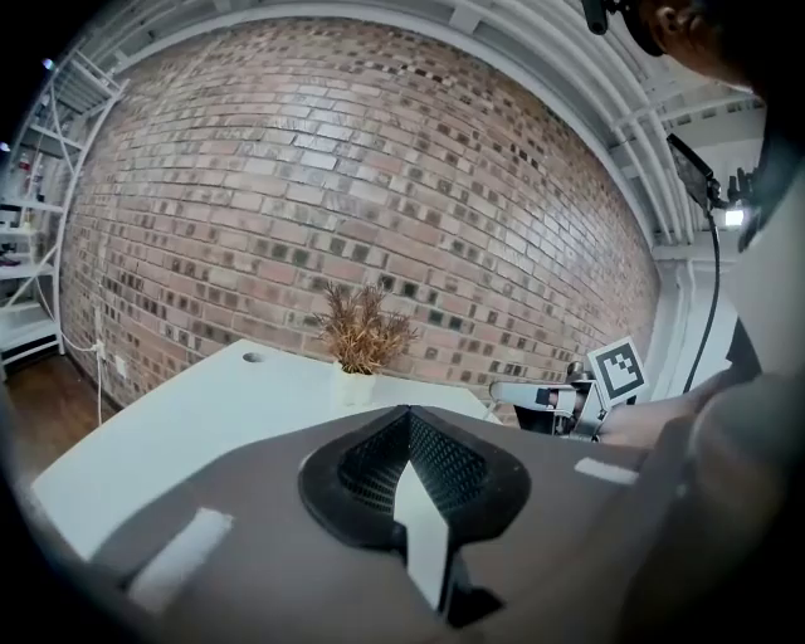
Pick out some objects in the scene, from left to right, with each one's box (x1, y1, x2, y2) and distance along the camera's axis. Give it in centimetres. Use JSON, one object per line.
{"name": "brown dried plant", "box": [316, 283, 418, 375], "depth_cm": 34.9}
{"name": "white plant pot", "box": [331, 362, 376, 406], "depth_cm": 37.4}

